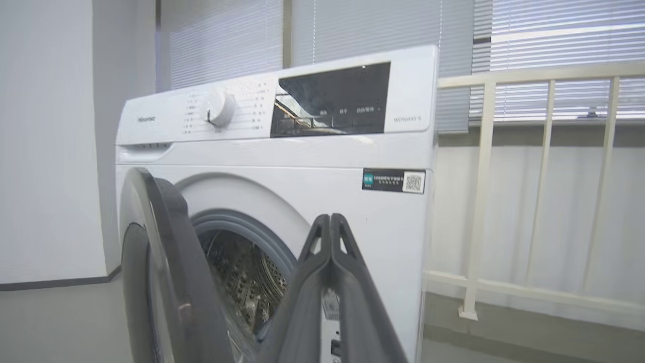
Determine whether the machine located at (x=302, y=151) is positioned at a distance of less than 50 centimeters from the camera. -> yes
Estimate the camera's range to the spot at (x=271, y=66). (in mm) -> ~1241 millimeters
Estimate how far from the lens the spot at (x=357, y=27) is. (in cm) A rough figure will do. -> ~103 centimeters
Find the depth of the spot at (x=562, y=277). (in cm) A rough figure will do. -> ~82 centimeters
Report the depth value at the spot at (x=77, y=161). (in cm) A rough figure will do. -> ~119 centimeters
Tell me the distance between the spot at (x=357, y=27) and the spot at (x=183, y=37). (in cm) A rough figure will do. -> ~110 centimeters
